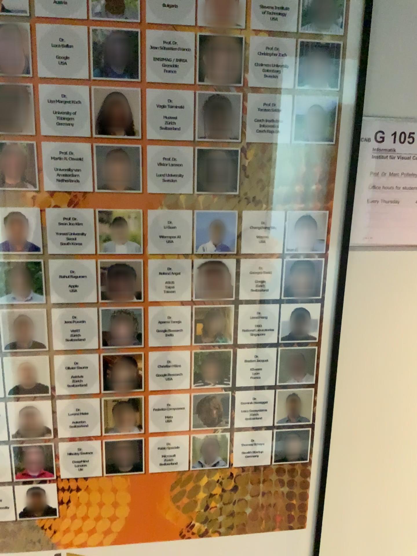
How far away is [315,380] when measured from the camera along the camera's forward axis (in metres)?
0.84

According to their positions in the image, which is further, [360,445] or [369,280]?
[360,445]

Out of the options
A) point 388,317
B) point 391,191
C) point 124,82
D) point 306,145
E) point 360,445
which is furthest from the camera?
point 360,445

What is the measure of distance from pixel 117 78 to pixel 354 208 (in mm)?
434

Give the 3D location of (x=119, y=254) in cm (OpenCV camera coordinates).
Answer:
(-14, -3, 74)

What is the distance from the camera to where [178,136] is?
2.32 ft

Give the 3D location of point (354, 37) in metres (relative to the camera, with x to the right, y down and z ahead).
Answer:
(0.22, -0.36, 0.71)

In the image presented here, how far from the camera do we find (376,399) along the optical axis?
0.90 m

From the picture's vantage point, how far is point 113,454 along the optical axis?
0.82 meters

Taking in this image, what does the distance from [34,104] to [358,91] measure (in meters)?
0.50

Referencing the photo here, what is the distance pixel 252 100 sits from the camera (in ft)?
2.33

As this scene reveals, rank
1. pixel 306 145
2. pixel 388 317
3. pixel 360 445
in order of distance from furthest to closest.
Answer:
pixel 360 445
pixel 388 317
pixel 306 145

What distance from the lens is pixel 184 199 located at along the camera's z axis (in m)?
0.74

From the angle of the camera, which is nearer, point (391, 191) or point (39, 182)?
point (39, 182)

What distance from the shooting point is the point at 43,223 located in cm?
71

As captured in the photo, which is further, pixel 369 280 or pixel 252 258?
pixel 369 280

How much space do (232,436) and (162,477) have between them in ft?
0.48

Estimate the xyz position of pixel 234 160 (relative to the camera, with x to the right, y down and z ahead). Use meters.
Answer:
(0.04, -0.17, 0.73)

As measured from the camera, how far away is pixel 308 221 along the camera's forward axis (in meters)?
0.77

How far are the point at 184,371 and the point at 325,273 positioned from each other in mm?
294

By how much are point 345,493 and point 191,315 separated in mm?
507

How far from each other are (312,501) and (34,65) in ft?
2.98

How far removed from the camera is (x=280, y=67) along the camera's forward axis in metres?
0.71
